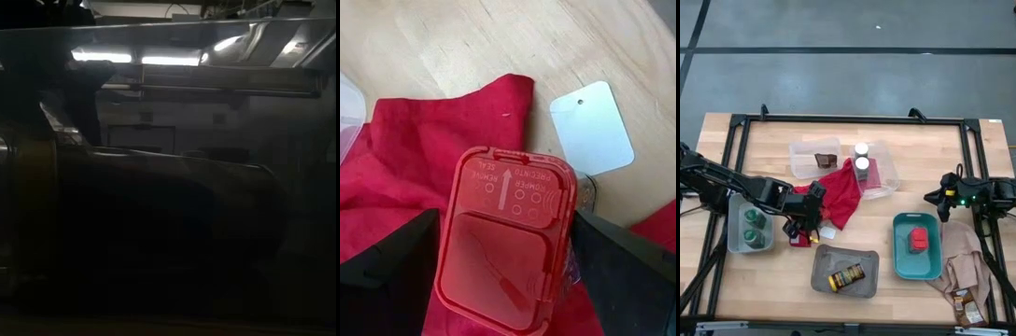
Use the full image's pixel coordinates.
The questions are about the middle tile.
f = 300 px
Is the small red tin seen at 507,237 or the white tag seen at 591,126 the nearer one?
The small red tin.

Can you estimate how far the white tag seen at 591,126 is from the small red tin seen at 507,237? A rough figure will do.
Around 10 cm.

